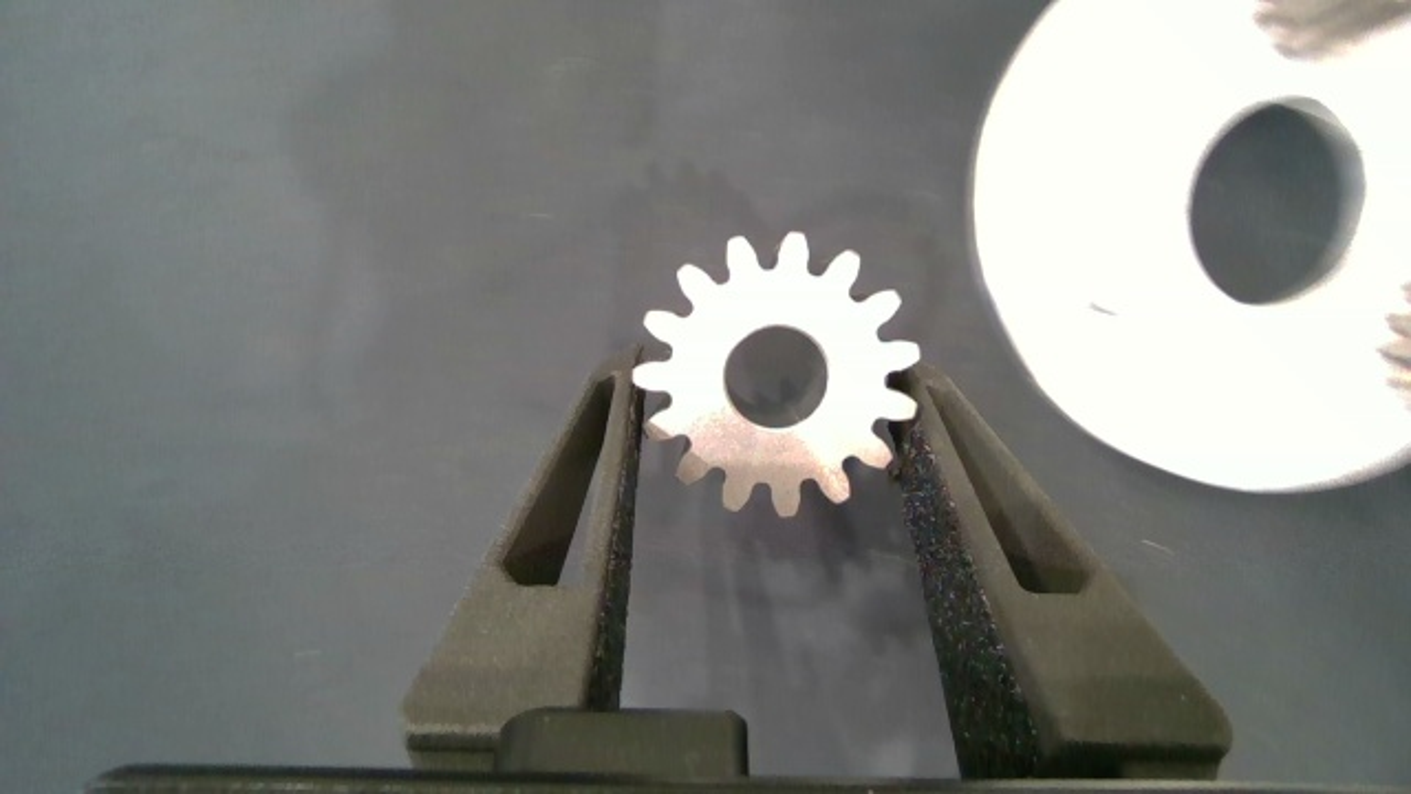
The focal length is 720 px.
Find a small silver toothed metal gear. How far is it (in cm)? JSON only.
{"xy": [781, 296], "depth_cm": 10.4}
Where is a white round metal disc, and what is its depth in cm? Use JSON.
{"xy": [1231, 389], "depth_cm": 17.3}
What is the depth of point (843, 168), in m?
0.175
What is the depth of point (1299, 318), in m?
0.171
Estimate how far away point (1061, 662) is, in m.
0.069
